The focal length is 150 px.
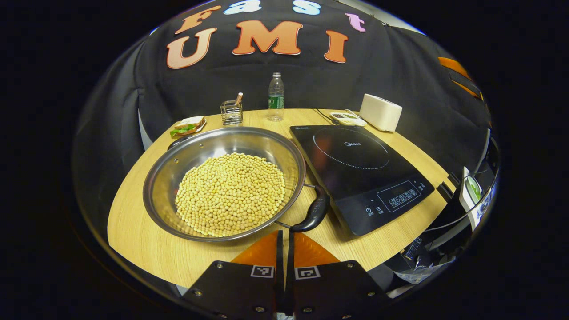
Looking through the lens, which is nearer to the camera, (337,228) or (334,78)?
(337,228)

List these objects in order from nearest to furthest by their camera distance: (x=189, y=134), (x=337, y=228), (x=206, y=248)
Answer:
1. (x=206, y=248)
2. (x=337, y=228)
3. (x=189, y=134)

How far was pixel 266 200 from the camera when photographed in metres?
0.219

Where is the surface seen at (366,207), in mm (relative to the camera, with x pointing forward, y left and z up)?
(175, -124, -76)

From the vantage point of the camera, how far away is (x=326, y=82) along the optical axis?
0.683m

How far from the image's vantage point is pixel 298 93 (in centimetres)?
74.4

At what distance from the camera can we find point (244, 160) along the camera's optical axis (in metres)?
0.299

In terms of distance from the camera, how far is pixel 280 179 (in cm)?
25.4

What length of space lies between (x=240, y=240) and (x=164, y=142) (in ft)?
1.757

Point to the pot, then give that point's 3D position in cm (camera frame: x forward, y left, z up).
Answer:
(224, 182), at (24.9, 11.1, -4.3)

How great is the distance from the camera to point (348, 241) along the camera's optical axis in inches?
6.79

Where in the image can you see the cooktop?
[360,173]

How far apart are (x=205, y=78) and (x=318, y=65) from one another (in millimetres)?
639

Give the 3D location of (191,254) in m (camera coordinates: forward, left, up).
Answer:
(0.139, 0.142, -0.161)

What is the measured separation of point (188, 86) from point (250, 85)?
0.372 meters

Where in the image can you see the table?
(133, 222)

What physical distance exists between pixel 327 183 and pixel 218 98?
0.777m

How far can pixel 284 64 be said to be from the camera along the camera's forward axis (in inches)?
23.80

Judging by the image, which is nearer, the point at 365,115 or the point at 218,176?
the point at 218,176

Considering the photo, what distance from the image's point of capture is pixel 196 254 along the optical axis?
140 millimetres
